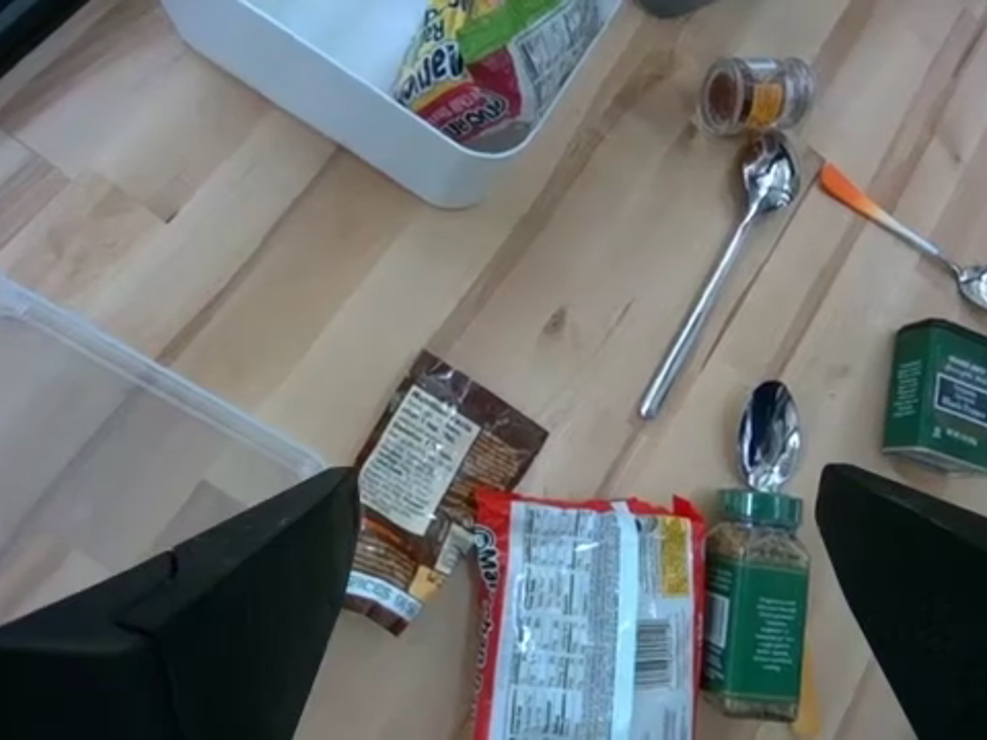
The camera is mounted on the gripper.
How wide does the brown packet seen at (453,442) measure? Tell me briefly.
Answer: 2.5 in or so.
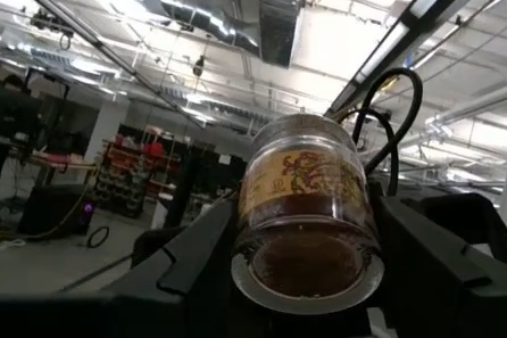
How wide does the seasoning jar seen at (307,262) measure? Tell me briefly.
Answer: 1.4 in or so.
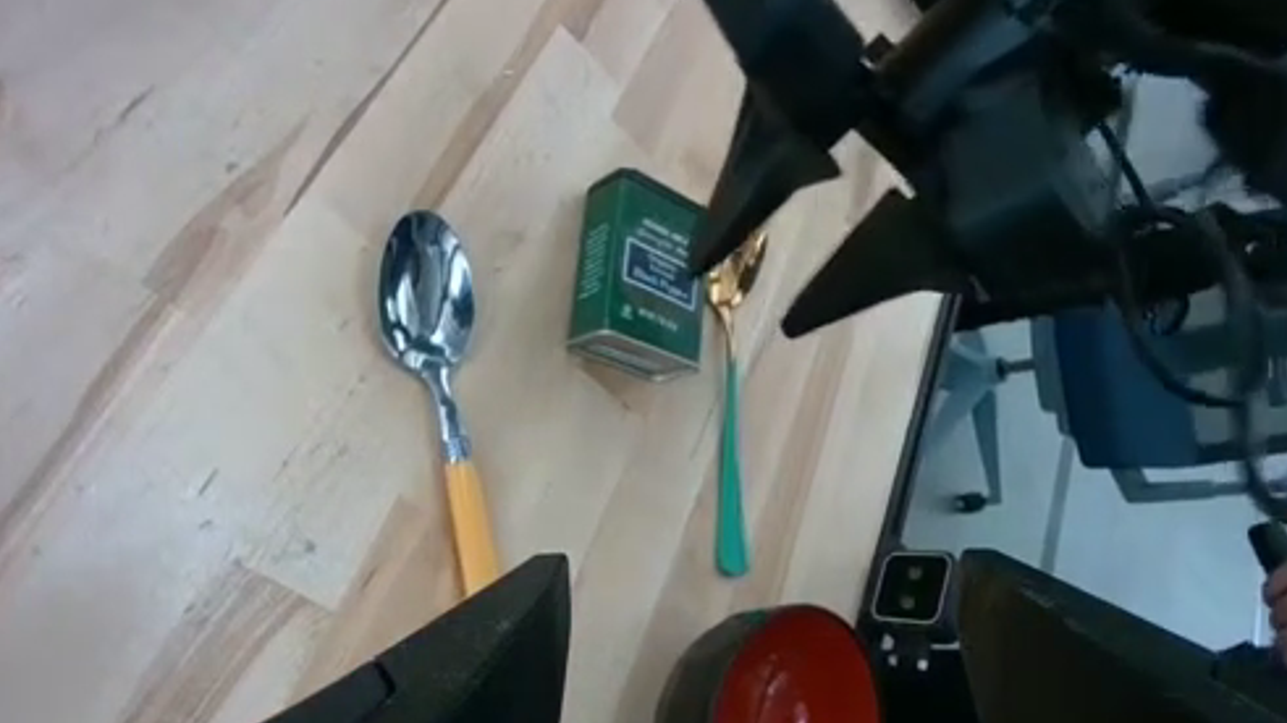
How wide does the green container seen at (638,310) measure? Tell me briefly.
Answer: 2.3 in or so.
